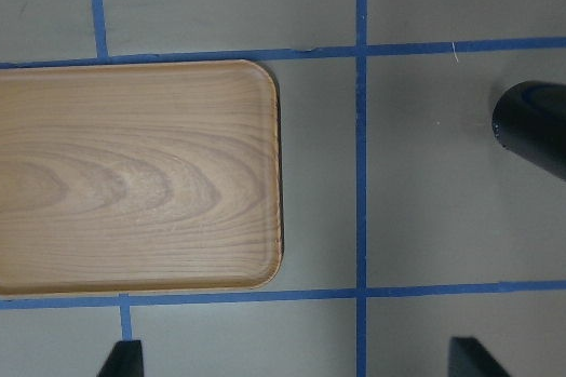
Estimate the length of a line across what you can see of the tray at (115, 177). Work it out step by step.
Actual size ≈ 22.4 cm
Edge pixels: (112, 66), (119, 290)
Size in the image = √((119 - 112)² + (290 - 66)²) = 224 px
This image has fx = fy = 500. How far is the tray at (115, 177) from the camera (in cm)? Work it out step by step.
Depth = focal length × actual size / size in the image = 500 × 22.4 / 224 = 50.0 cm
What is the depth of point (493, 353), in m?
0.521
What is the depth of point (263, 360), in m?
0.524
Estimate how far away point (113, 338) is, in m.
0.520
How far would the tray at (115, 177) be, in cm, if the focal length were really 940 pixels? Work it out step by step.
Depth = focal length × actual size / size in the image = 940 × 22.4 / 224 = 94.0 cm
